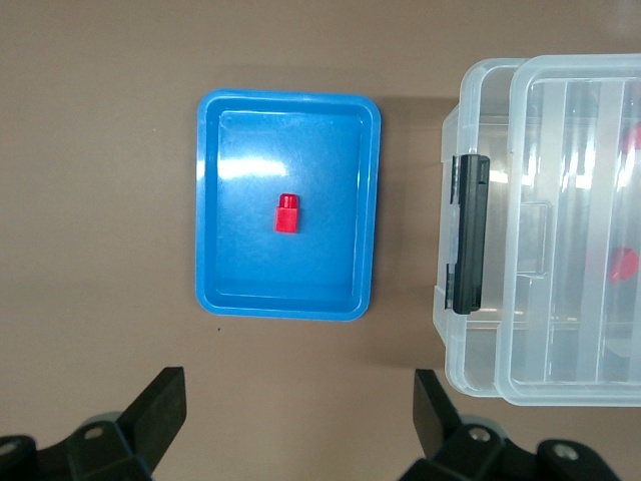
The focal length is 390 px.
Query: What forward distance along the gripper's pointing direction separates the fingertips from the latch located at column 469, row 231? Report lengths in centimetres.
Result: 26.8
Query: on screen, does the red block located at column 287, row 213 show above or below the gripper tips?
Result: above
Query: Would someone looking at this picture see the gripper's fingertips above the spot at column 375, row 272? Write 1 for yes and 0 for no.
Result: 0
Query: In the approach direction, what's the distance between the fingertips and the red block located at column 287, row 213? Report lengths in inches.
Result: 16.0
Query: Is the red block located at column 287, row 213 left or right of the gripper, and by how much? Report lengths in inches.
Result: 1.7 to the left
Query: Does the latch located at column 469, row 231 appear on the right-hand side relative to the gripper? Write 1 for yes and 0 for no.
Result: 1
